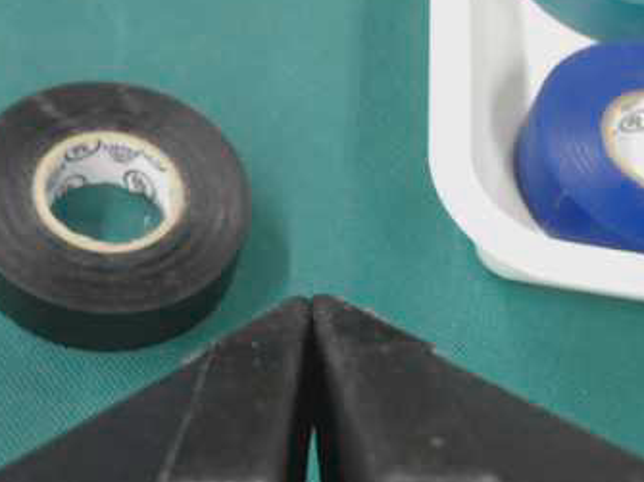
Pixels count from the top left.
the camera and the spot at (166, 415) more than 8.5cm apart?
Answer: Yes
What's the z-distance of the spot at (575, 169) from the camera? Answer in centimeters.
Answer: Roughly 31.8cm.
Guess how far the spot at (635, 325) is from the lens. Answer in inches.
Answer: That's 12.4in.
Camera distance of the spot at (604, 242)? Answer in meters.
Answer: It's 0.315m away.
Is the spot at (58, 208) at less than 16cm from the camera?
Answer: No
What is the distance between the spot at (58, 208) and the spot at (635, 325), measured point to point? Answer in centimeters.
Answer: It's about 14.6cm.
